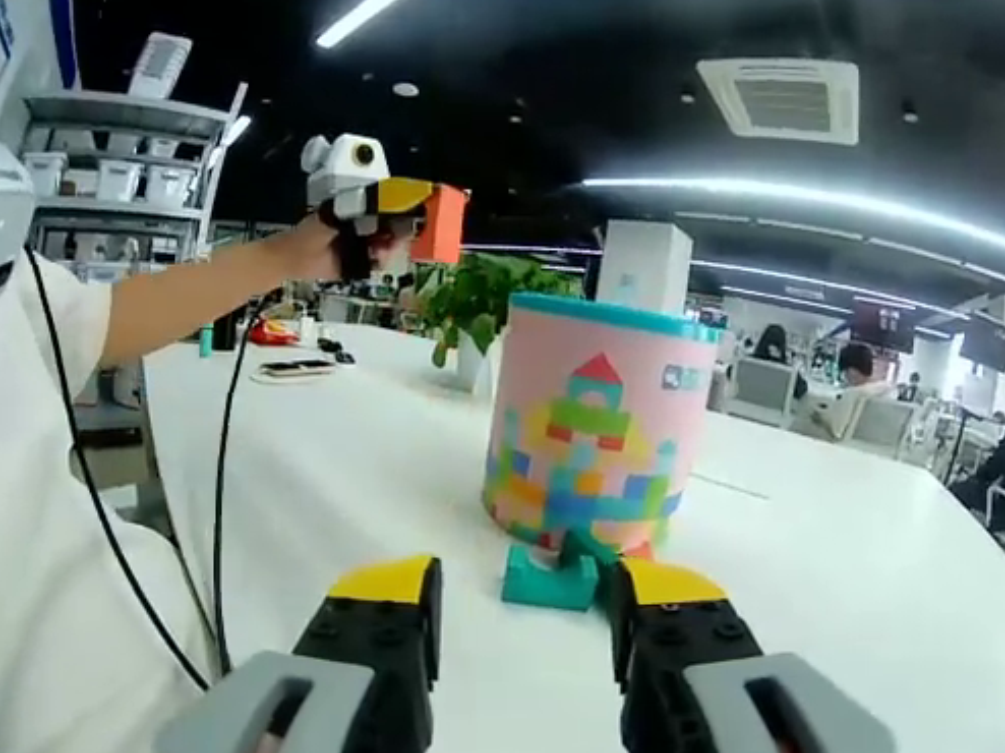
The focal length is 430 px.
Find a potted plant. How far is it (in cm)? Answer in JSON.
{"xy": [479, 300], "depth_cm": 78.8}
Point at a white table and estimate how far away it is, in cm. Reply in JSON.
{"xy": [334, 483], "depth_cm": 38.3}
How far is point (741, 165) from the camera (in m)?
3.154
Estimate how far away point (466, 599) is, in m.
0.250
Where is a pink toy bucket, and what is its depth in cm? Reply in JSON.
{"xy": [595, 424], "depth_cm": 31.3}
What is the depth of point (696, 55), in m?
1.923
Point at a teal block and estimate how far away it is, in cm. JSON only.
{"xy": [550, 574], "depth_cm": 26.2}
